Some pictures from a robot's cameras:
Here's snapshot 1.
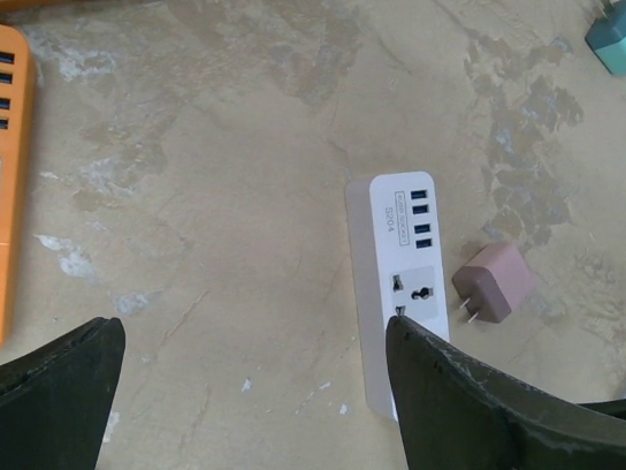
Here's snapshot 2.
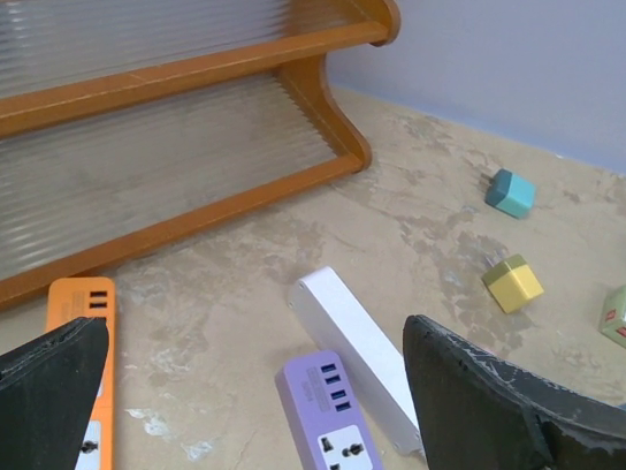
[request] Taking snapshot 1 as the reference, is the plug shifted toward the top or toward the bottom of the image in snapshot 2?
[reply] Toward the top
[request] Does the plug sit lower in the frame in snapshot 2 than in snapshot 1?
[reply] No
